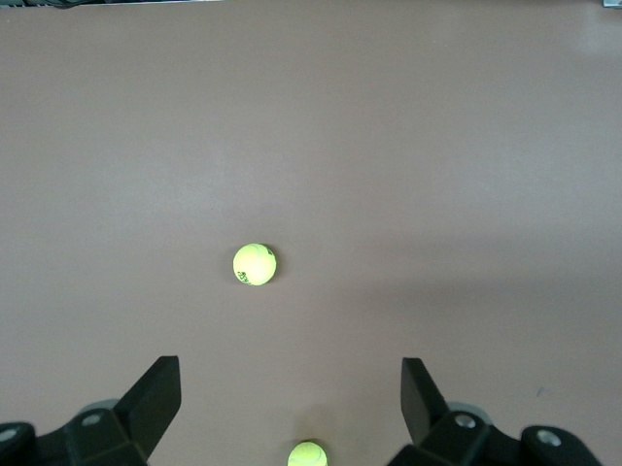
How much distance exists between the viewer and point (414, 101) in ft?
2.056

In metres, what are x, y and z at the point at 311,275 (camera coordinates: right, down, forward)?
(-0.004, 0.065, 0.648)

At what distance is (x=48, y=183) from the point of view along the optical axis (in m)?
0.642

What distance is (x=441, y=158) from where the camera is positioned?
632 millimetres

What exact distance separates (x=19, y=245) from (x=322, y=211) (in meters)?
0.529

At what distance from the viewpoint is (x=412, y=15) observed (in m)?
0.618

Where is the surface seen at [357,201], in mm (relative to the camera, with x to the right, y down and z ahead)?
(73, -61, 638)

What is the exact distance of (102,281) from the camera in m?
0.652

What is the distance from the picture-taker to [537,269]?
642 mm

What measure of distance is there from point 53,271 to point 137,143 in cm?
26.9

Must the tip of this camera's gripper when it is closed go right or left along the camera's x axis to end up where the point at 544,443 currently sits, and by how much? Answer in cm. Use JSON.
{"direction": "right", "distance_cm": 6.8}

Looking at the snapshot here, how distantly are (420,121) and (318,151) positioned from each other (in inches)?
7.01

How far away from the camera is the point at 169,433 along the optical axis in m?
0.671

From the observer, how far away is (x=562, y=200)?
2.082 ft

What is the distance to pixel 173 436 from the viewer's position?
0.671m

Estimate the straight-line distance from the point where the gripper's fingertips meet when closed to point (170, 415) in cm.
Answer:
5.0

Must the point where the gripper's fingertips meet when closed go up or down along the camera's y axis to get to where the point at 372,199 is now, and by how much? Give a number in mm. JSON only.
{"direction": "up", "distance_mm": 126}

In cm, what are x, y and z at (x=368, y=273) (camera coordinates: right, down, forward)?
(9.4, 6.2, 64.6)

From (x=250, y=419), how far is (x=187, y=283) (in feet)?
0.876

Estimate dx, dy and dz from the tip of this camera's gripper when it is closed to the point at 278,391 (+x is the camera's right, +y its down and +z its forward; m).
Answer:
(-0.052, 0.211, 0.498)

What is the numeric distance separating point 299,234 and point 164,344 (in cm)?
30.7

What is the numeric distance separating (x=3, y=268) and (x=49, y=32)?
0.411m
